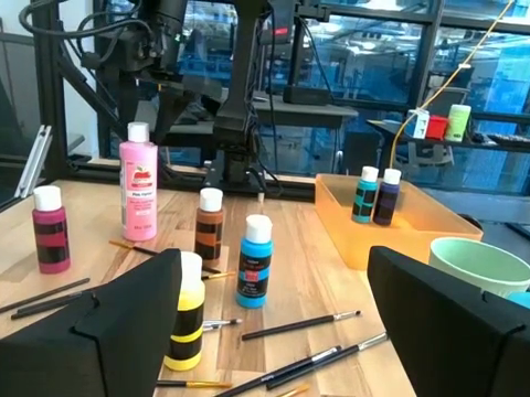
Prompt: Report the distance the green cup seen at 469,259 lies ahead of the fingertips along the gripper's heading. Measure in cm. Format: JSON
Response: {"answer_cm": 21.2}

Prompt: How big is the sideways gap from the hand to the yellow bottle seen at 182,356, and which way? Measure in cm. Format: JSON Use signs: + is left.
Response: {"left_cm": 6.5}

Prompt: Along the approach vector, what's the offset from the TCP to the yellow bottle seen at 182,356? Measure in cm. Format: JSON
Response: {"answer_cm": 13.6}

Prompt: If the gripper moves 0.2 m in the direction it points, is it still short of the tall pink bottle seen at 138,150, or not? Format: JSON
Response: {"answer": true}

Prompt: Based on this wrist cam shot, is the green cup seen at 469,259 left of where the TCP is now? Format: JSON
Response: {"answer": false}

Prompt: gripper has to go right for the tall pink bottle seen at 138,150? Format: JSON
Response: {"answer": false}

